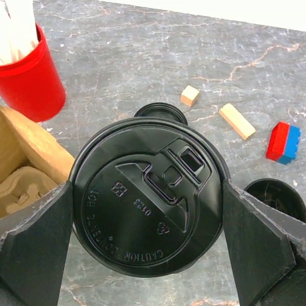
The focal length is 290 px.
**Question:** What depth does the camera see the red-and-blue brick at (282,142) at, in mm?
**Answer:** About 501 mm.

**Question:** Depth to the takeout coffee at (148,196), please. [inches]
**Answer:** Somewhere near 5.8 in.

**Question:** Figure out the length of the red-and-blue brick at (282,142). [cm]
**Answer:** It's about 7.2 cm long.

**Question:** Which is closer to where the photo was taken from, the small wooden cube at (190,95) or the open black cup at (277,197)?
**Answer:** Pretty sure it's the open black cup.

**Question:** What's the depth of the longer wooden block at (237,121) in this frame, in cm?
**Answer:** Its depth is about 53.5 cm.

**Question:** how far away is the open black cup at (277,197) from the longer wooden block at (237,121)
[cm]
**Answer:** About 18.2 cm, straight-line.

